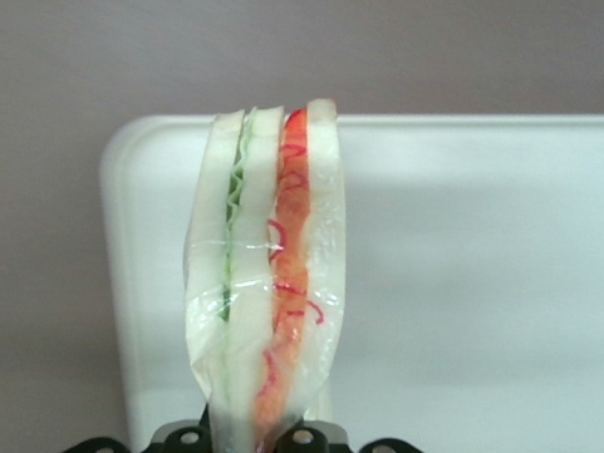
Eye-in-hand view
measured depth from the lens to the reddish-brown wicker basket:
Not in the image
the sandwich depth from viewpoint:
127 millimeters
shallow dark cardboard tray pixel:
Not in the image
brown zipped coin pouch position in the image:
Not found
